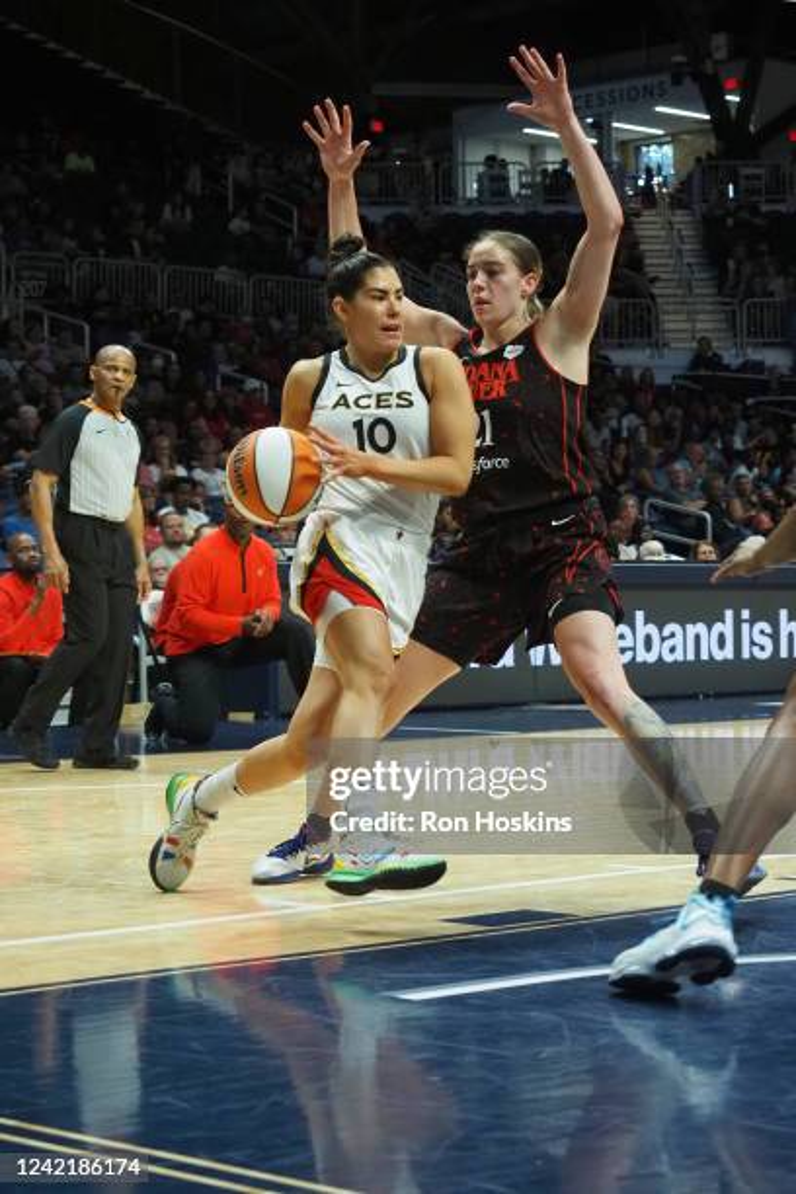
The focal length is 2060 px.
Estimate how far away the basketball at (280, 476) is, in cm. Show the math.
Endpoints: (274, 425), (274, 527)
Physical size ~ 28.6 cm
Size in the image = 527 - 425 = 102 px
Distance from the camera = focal length * physical size / size in the image = 2060 * 28.6 / 102 = 577.6 cm
